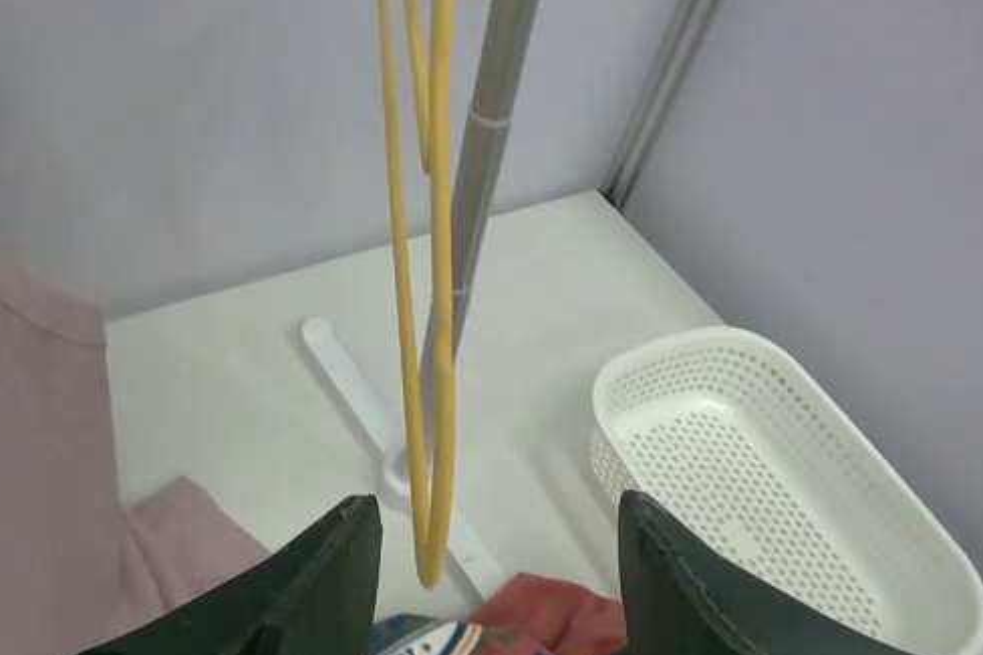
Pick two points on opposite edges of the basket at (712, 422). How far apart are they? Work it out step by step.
True size ≈ 35.6 cm
Edges: (601, 375), (976, 571)
Apparent size = √((976 − 601)² + (571 − 375)²) = 423 px
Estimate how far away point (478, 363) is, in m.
0.79
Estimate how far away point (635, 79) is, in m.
0.90
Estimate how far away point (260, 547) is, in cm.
61.4
